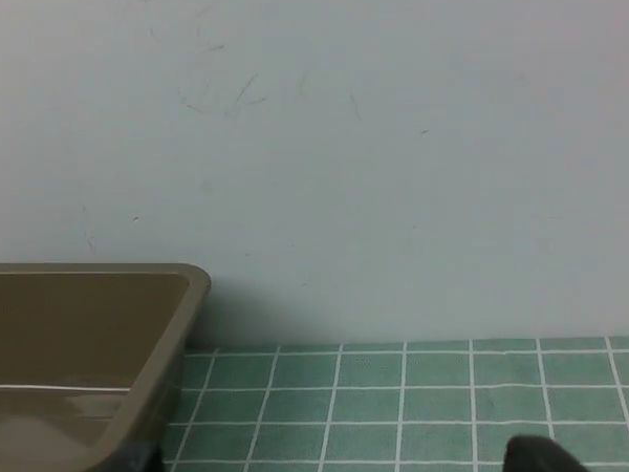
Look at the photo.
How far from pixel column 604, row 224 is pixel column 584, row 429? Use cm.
~14.2 cm

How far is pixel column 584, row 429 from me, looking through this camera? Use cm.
~60.0 cm

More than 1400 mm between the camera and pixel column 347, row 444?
No

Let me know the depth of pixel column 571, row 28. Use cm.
~59.1 cm

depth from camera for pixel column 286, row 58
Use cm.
~62.1 cm

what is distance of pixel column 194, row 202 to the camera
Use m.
~0.680 m

